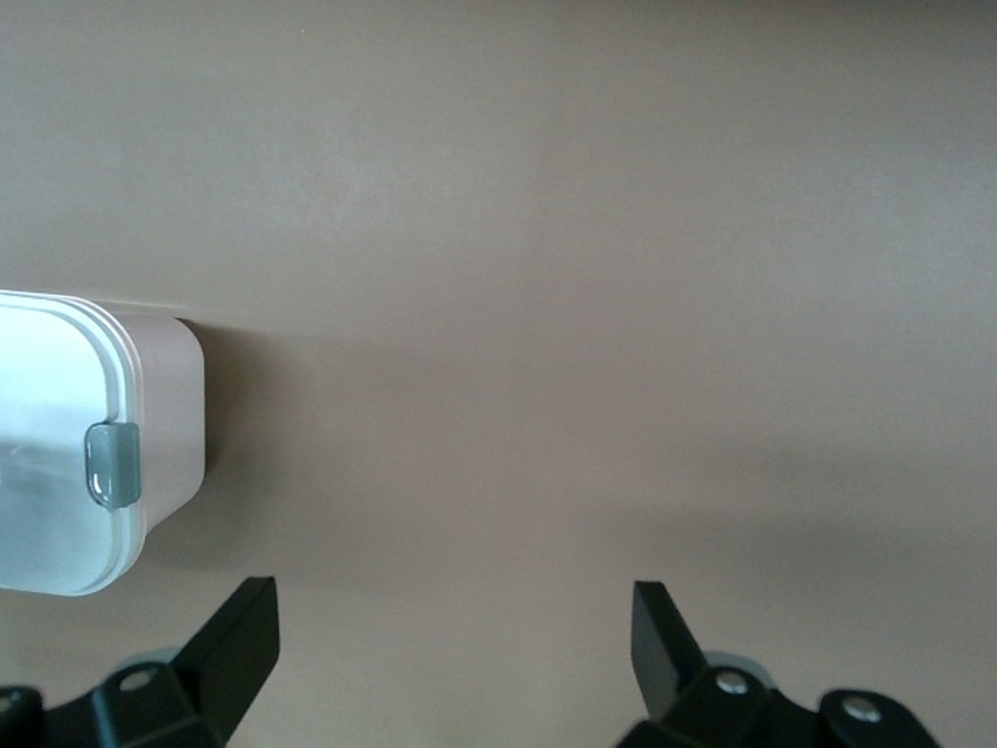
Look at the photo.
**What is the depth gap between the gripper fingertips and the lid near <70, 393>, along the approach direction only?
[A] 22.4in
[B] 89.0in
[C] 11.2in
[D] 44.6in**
[C] 11.2in

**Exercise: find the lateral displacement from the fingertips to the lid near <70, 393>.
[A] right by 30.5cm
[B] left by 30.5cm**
[B] left by 30.5cm

